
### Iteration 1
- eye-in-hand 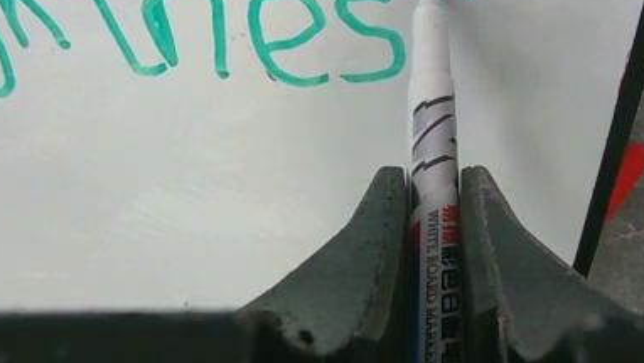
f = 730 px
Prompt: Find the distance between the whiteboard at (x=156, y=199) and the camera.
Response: 249 millimetres.

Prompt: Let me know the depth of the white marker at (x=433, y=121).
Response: 142 millimetres.


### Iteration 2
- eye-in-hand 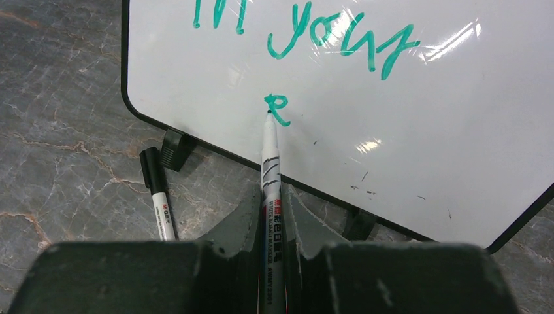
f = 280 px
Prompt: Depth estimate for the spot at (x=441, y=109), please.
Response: 165 millimetres.

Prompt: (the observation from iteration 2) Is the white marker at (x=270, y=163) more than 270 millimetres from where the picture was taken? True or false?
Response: False.

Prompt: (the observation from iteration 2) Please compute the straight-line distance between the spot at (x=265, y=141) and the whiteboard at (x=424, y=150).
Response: 102 millimetres.

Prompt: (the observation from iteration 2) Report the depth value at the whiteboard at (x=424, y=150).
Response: 178 millimetres.

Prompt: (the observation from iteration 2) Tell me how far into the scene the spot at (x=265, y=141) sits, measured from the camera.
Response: 157 millimetres.

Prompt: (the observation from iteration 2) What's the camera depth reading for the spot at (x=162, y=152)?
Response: 216 millimetres.

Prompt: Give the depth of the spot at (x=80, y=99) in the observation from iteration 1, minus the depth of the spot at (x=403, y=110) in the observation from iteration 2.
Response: 54 millimetres.

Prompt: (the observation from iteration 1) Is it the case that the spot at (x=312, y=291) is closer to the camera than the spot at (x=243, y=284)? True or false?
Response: True.

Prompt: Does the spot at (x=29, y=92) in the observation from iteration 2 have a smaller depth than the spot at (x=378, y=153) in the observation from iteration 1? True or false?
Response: False.

